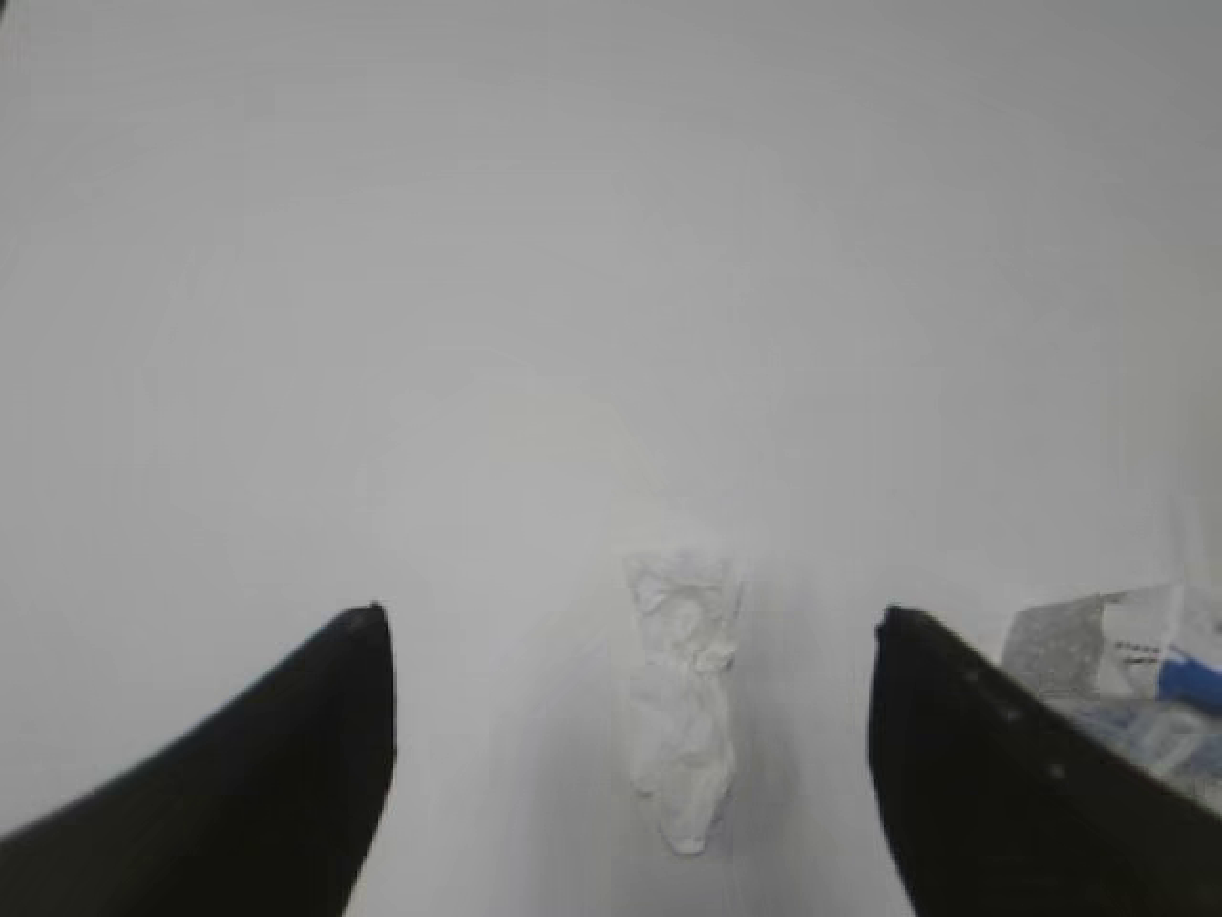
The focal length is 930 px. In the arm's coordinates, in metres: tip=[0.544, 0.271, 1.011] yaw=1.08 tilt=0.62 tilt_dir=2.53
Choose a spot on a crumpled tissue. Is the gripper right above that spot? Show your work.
Crumpled tissue: pixel (684, 696)
Going straight down, the gripper lands at: (567, 683)
Offset right in the picture ≈ 0.041 m
Offset up in the picture ≈ -0.003 m
Picture right, in the arm's axes = (cos(yaw), sin(yaw)) = (cos(1.08), sin(1.08)) = (0.471, 0.882)
Picture up, in the arm's axes = (-sin(yaw), cos(yaw)) = (-0.882, 0.471)
Move = offset right · picture right + offset up · picture up = 0.041 · (0.471, 0.882) + (-0.003) · (-0.882, 0.471) = (0.022, 0.035) m
Goal = tip + move = (0.544, 0.271) + (0.022, 0.035) = (0.566, 0.306) m
Length of the move = √(0.022² + 0.035²) = 0.041 m
Lined up (within 0.02 m)? 0.041 ≥ 0.02, so no
